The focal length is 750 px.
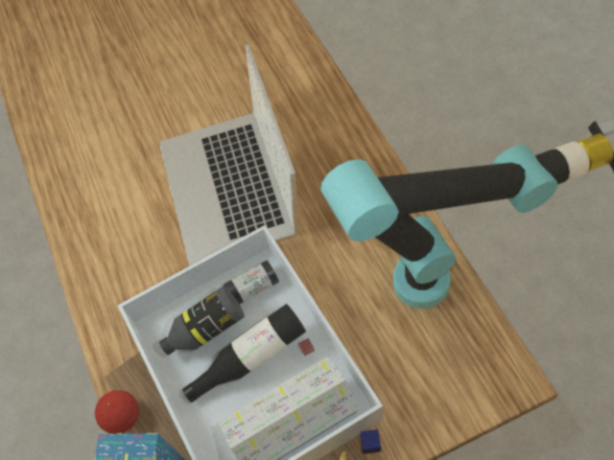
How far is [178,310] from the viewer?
54.65 inches

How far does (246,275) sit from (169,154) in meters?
0.367

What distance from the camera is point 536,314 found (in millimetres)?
2090

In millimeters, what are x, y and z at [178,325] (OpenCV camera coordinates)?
(-221, 165, 1286)

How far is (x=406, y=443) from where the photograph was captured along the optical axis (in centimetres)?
122.6

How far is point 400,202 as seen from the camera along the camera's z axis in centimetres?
104.4

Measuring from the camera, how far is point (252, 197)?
1.490m

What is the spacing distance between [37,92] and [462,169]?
3.464 feet

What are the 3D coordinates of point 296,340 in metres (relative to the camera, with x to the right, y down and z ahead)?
(-0.018, 0.198, 1.333)

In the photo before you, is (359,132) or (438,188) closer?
(438,188)

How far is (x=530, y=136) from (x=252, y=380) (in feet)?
4.843

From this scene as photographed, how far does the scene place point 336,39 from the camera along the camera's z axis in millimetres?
2704

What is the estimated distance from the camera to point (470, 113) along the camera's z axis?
97.26 inches

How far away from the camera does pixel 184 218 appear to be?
58.37 inches

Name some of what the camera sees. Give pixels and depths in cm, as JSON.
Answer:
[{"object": "box", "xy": [290, 413], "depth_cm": 117.0}, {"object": "bottle", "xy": [248, 351], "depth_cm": 125.5}]

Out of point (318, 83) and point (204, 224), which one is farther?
point (318, 83)

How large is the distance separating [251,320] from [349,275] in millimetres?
200

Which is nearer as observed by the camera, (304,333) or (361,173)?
(361,173)
